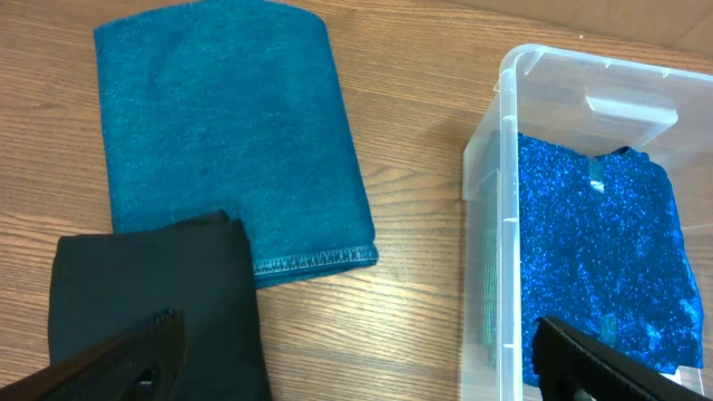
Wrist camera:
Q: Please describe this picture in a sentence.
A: A gripper is above a wood-grain surface with a black folded cloth and a teal-blue one on the left, and a clear bin holding a shiny blue cloth on the right.
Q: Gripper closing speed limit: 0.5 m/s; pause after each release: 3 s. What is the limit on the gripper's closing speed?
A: The gripper's closing speed limit is 0.5 m/s.
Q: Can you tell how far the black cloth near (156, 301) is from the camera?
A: 10.2 inches
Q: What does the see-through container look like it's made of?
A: Clear plastic
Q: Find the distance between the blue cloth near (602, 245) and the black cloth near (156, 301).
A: 15.1 inches
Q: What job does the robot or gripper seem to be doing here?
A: It seems to be sorting folded cloths and putting them into a bin.
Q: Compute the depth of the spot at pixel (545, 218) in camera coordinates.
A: 13.4 inches
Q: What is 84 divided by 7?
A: 12
